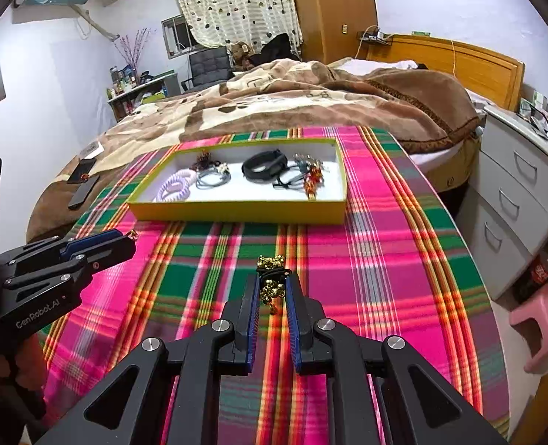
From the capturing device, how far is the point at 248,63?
77.37 inches

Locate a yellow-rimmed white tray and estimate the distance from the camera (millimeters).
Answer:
[235, 212], 243 millimeters

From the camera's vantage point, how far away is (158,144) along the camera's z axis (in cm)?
67.4

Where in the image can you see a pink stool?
[542, 320]

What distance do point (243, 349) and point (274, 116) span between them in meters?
0.73

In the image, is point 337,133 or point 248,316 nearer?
point 248,316

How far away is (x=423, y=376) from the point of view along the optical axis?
0.04 metres

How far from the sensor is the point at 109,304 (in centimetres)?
18.6

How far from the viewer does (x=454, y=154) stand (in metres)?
0.53

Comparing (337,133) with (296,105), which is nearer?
(337,133)

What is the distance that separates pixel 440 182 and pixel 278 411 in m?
0.80

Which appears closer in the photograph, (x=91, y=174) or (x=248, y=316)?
(x=248, y=316)

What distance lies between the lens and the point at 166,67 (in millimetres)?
2008

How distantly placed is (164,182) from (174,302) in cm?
23.3

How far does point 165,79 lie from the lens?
1.85 metres

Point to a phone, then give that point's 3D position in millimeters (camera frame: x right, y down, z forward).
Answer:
(83,188), at (-624, -112, 549)

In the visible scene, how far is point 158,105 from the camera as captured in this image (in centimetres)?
123.5

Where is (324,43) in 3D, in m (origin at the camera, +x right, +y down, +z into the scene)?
(0.433, -1.519, 1.451)

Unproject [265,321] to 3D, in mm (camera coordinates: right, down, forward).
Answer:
(-6, 78, 167)

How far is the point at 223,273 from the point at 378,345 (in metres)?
0.16
